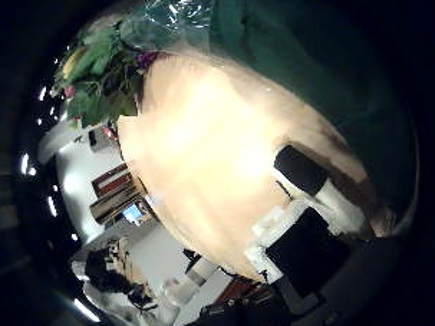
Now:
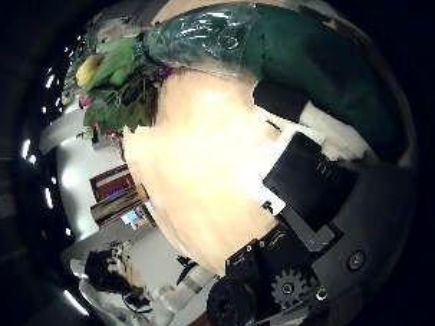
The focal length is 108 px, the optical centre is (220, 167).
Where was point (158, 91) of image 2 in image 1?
[144, 78]
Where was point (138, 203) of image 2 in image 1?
[136, 197]
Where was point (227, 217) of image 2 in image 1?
[223, 205]
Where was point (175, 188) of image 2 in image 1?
[169, 178]
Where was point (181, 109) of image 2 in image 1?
[167, 91]
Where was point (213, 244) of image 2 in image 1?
[212, 235]
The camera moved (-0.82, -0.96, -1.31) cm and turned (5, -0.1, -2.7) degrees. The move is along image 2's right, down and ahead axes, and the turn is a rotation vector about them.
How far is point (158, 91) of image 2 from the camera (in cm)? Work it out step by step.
In image 1: (144, 78)
Lens distortion: too large to triangulate
Depth by eye ≈ 13.6 cm
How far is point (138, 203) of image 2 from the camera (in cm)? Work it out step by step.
In image 1: (136, 197)
Lens distortion: too large to triangulate
Depth by eye ≈ 44.3 cm
